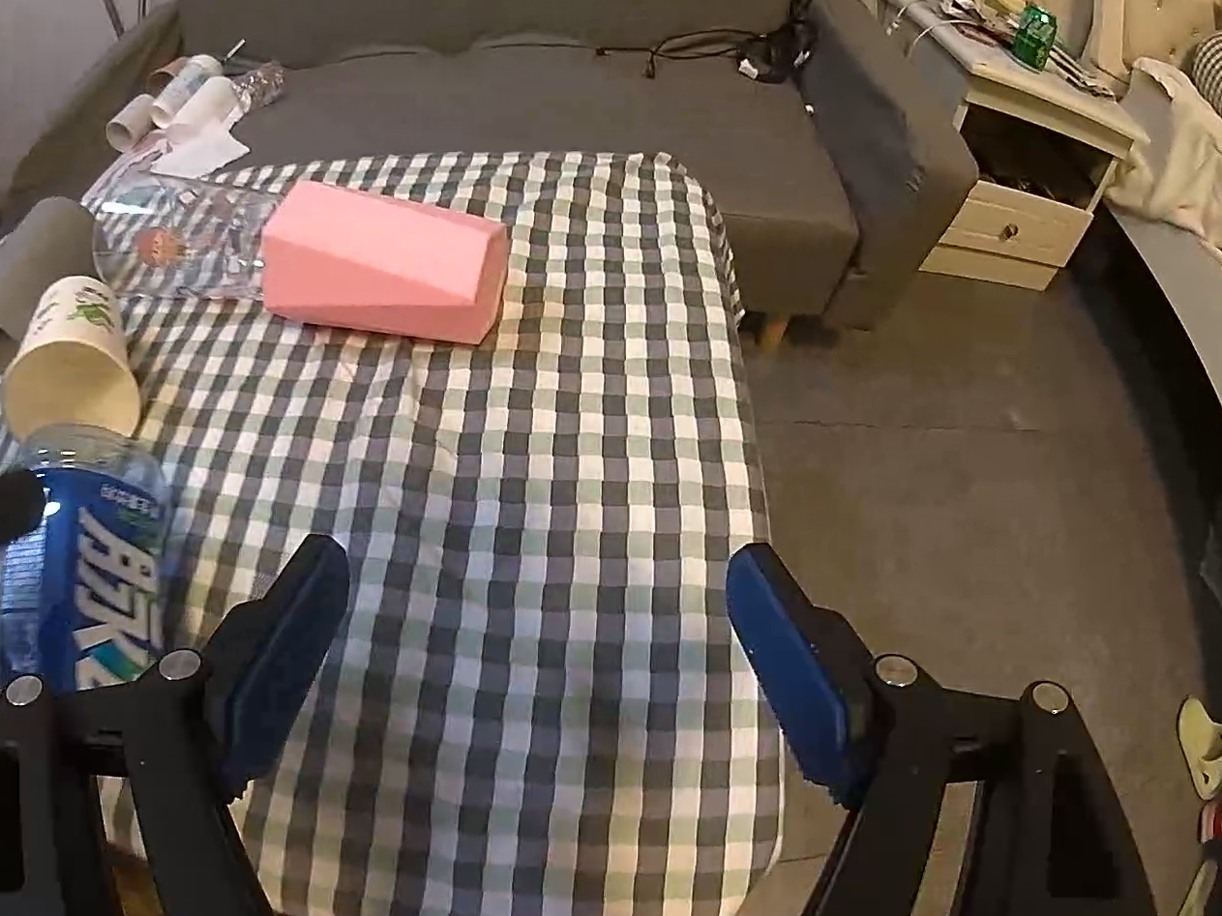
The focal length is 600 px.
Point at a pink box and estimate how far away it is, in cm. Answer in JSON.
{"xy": [348, 258], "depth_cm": 22.7}
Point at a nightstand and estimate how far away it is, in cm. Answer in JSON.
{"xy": [1021, 206], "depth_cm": 81.2}
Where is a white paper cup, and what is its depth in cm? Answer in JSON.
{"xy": [69, 371], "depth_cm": 20.9}
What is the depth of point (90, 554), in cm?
14.6
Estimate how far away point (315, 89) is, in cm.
86.6
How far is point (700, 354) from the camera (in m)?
0.254
